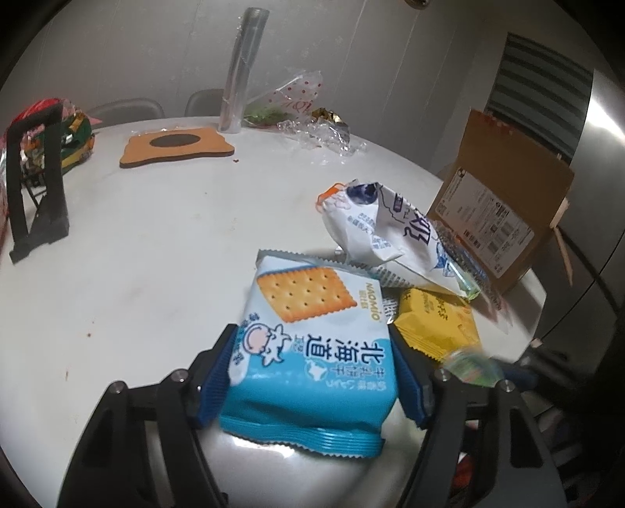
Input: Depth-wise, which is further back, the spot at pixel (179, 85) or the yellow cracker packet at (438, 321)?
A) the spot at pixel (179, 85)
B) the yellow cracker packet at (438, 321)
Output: A
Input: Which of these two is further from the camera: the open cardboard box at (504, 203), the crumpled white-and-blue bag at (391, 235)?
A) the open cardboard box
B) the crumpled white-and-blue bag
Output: A
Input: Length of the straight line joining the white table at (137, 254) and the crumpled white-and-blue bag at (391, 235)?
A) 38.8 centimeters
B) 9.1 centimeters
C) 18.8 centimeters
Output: C
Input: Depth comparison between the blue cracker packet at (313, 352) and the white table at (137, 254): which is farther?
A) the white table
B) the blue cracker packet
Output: A
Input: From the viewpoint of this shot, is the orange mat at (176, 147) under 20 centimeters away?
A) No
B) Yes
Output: A
